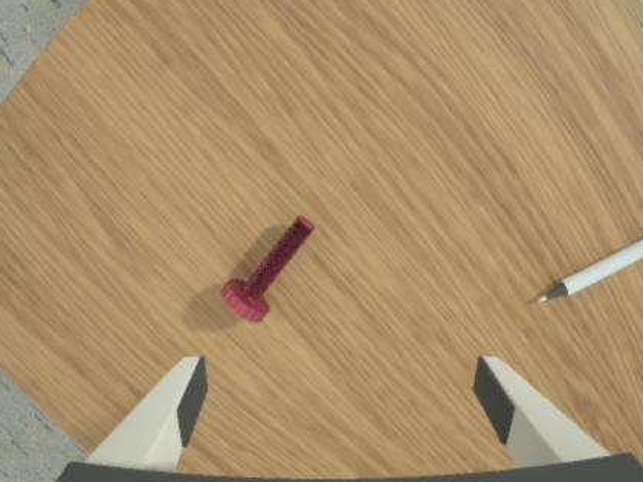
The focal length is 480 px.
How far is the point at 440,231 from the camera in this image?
10.73 inches

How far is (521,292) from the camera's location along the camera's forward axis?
28.2cm

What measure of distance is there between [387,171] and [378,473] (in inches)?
8.39

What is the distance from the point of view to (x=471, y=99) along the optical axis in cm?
25.3

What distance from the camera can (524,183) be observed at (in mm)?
265

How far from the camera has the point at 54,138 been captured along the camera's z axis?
0.843 feet

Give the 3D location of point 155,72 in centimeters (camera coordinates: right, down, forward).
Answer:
(-9.2, -9.5, 24.9)

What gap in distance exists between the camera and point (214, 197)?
0.268 m

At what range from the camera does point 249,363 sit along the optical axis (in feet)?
0.968

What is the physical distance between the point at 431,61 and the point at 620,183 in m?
0.142

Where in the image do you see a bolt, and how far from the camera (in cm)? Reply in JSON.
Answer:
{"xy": [251, 292], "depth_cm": 26.2}

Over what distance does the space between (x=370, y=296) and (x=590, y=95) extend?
0.182 m

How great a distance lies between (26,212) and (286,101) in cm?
17.8

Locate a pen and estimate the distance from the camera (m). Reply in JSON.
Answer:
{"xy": [605, 267], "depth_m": 0.268}

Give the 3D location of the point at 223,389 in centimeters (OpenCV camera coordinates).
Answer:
(-6.4, 9.6, 30.0)

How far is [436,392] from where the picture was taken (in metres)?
0.301
